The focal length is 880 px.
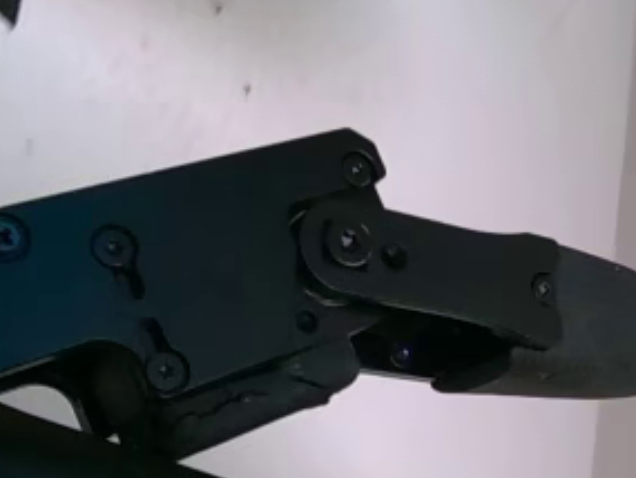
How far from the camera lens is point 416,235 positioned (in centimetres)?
9.5

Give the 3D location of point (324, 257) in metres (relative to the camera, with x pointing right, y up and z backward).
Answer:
(0.001, -0.002, -0.088)

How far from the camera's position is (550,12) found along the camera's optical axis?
55.1 cm

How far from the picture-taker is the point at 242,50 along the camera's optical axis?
0.911ft

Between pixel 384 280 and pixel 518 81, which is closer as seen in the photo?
pixel 384 280

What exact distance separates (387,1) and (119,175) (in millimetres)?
172

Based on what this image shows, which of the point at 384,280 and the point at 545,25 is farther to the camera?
the point at 545,25

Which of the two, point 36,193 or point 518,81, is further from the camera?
point 518,81

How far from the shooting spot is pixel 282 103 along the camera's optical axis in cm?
29.5

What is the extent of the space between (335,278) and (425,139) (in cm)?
30.4

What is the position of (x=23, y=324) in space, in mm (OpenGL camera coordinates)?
(-25, -7, -77)

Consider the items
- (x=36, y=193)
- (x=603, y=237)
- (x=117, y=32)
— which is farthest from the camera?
(x=603, y=237)

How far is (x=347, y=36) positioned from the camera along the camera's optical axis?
0.333 m

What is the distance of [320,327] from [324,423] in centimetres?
22.8

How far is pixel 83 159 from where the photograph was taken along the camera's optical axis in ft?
0.725

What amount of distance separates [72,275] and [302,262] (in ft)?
0.071

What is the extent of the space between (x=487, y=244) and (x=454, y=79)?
0.329 metres

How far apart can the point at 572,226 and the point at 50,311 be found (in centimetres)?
52.7

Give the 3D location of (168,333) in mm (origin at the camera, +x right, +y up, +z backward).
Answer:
(-13, -9, -81)

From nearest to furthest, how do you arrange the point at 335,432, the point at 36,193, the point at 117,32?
the point at 36,193, the point at 117,32, the point at 335,432

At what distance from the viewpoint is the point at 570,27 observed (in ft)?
1.938

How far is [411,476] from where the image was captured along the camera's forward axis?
35.9 cm

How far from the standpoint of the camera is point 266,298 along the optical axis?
0.086 metres
